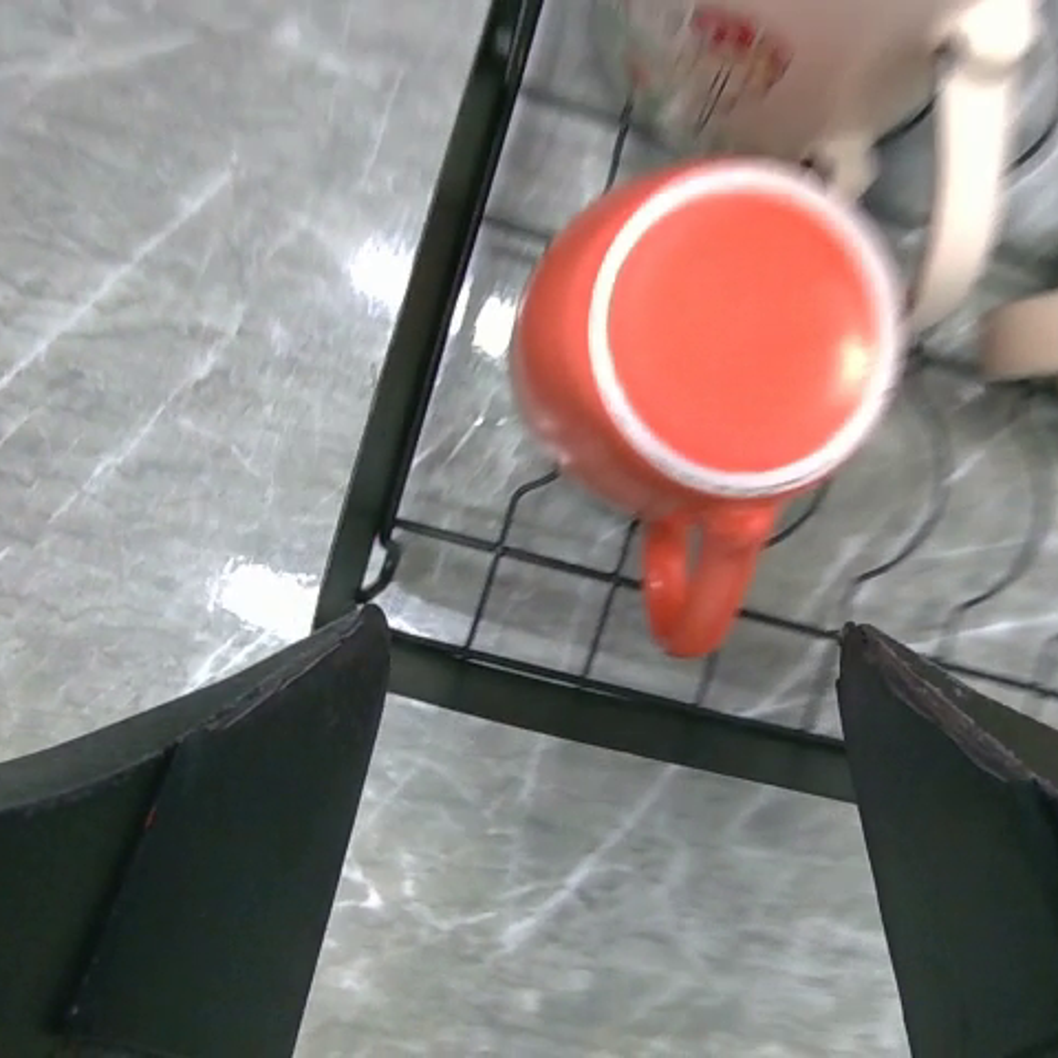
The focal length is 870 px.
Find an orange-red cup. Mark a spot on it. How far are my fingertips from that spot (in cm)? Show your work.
Where the fingertips would meet: at (612, 637), depth: about 14.9 cm
Orange-red cup: at (717, 331), depth: about 15.0 cm
Ahead = object depth - fingertip depth = 15.0 - 14.9 = 0.1 cm
Right of the fingertips: about 1.8 cm
Down from the fingertips: about -5.3 cm
Distance = sqrt(ahead^2 + right^2 + down^2) = sqrt(0.1^2 + 1.8^2 + (-5.3)^2) = 5.6 cm
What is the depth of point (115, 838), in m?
0.074
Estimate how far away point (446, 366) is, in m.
0.268
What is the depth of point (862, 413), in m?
0.155
